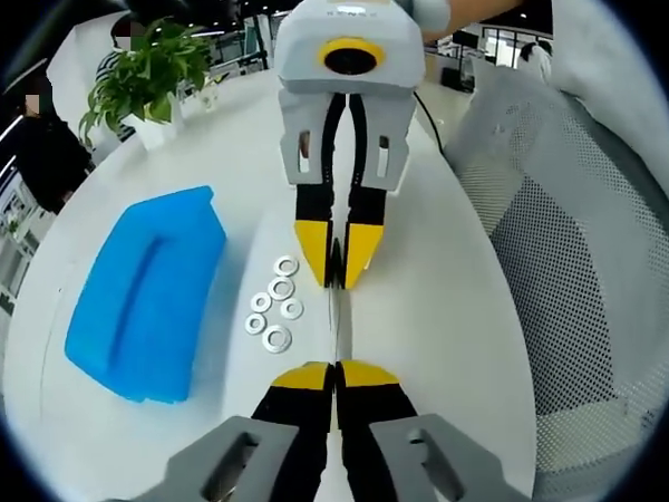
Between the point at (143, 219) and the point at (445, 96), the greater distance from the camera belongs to the point at (445, 96).
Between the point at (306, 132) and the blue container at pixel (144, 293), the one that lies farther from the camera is the blue container at pixel (144, 293).
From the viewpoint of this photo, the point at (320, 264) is 15.0 centimetres away.
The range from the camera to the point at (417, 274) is 16.6 centimetres.
